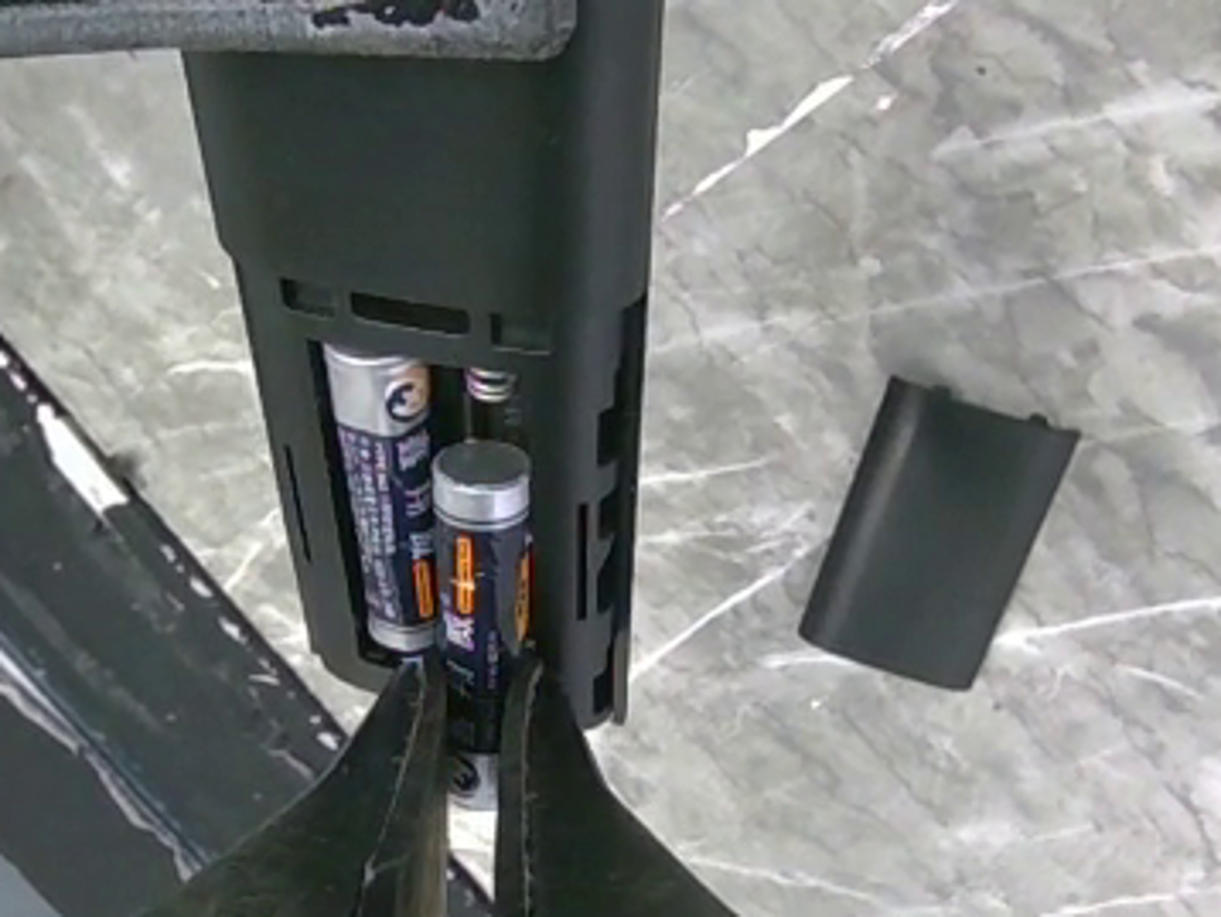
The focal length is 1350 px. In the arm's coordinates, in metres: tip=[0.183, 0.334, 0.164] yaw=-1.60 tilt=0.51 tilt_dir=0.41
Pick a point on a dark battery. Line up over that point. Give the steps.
Dark battery: at (482, 478)
Going straight down, the gripper lands at: (676, 329)
Offset right in the picture: about 0.005 m (measured parallel to the ground, though from here the point appears left of the landing spot)
Offset up in the picture: about 0.030 m (measured parallel to the ground, though from here the point appears below the landing spot)
Picture right, in the arm's axes = (cos(yaw), sin(yaw)) = (cos(-1.60), sin(-1.60)) = (-0.029, -1.000)
Picture up, in the arm's axes = (-sin(yaw), cos(yaw)) = (1.000, -0.029)
Move = offset right * picture right + offset up * picture up = 0.005 * (-0.029, -1.000) + 0.030 * (1.000, -0.029) = (0.030, -0.006) m
Target = tip + move = (0.183, 0.334) + (0.030, -0.006) = (0.213, 0.328) m
Distance to move = sqrt(0.030^2 + (-0.006)^2) = 0.031 m
Lined up to begin with (within 0.02 m)? 0.031 >= 0.02, so no
